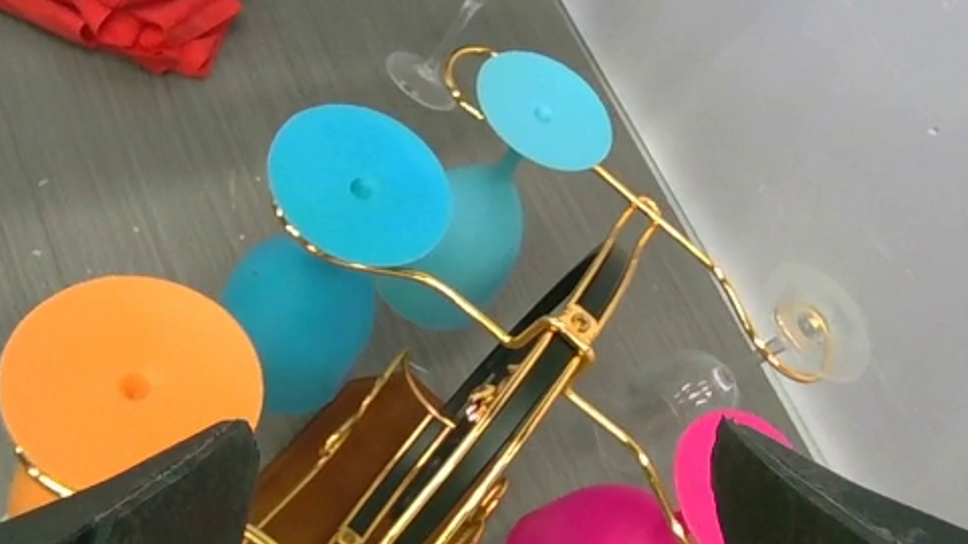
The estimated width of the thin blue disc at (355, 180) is 7.6 centimeters.
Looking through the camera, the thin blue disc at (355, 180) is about 32.3 centimeters away.
